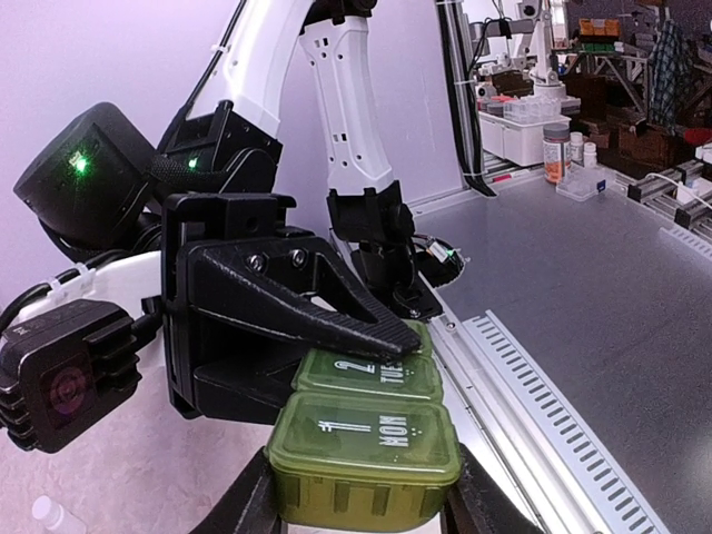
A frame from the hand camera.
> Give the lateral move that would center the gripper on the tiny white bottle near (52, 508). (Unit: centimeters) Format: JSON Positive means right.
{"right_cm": -29.6}
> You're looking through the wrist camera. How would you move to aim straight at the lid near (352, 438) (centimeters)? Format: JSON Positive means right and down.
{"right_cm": -0.2, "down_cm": -1.9}
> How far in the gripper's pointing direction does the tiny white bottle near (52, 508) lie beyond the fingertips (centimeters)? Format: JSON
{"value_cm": 5.9}
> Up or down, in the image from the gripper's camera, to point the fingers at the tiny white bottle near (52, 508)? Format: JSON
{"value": "down"}
